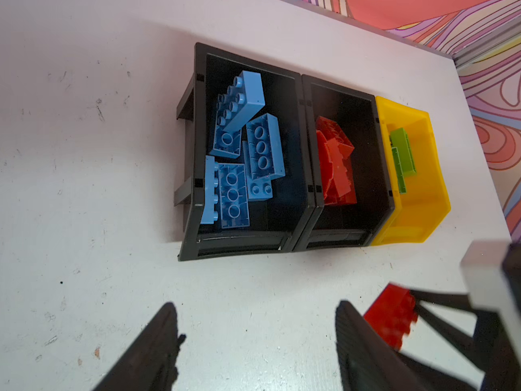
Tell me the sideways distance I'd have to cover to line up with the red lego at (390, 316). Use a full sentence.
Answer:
Measured sideways from the fingers, the position of the red lego at (390, 316) is 12.6 centimeters to the right.
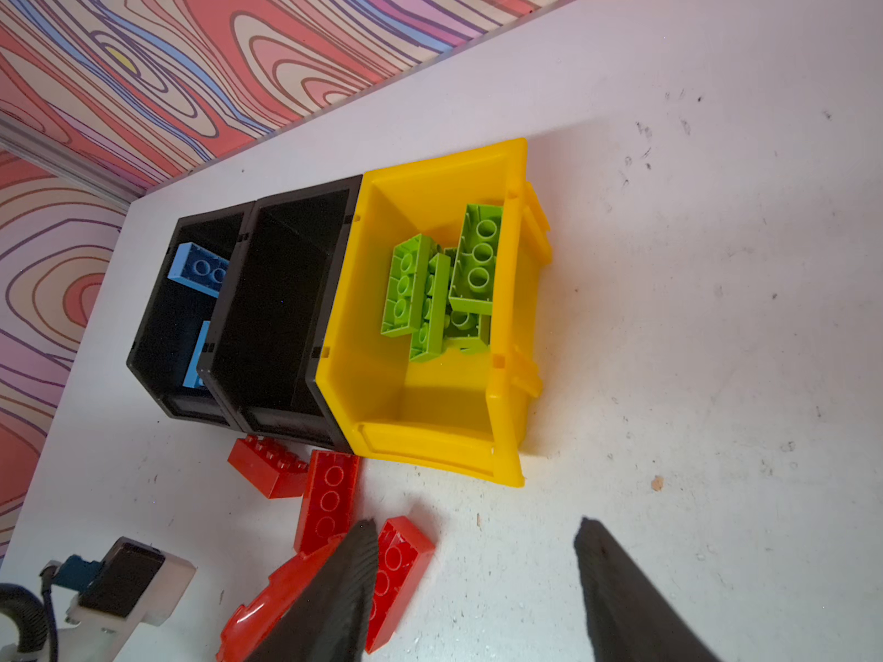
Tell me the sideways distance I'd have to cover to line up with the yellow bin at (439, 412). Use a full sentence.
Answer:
Measured sideways from the fingers, the position of the yellow bin at (439, 412) is 3.1 centimeters to the left.
